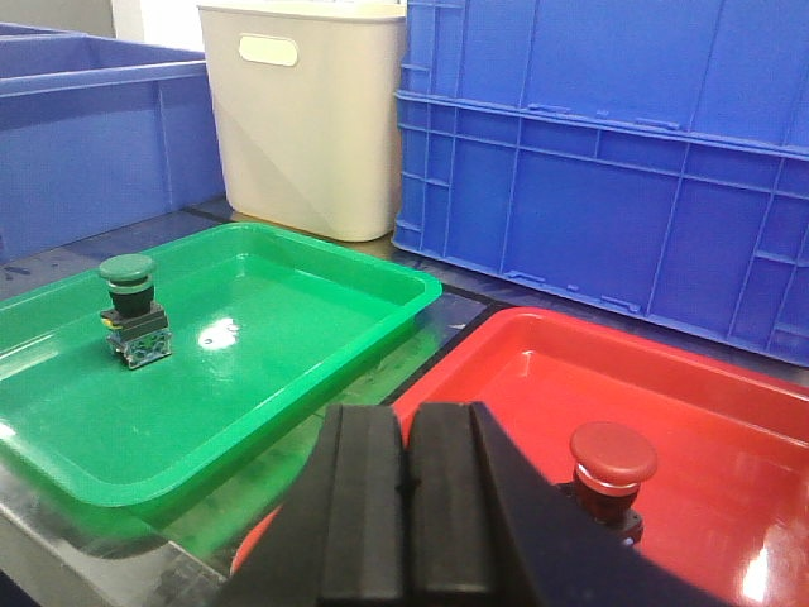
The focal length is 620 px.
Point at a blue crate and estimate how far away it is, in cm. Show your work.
Location: (673, 230)
Endpoints: (591, 304), (619, 128)
Size in the image = √((619 − 591)² + (304 − 128)²) = 178 px
Actual size ≈ 15.7 cm
Distance from the camera = focal length × actual size / size in the image = 620 × 15.7 / 178 = 54.7 cm
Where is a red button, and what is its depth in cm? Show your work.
Location: (616, 458)
Endpoints: (575, 458), (656, 458)
Size in the image = 656 − 575 = 81 px
Actual size ≈ 3.4 cm
Distance from the camera = focal length × actual size / size in the image = 620 × 3.4 / 81 = 26.0 cm
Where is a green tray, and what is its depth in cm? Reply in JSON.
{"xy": [271, 306], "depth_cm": 54.7}
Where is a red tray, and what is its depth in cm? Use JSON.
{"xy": [723, 506], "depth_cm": 35.2}
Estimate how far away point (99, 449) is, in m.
0.374
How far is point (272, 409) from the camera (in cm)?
36.7
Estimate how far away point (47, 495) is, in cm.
32.4
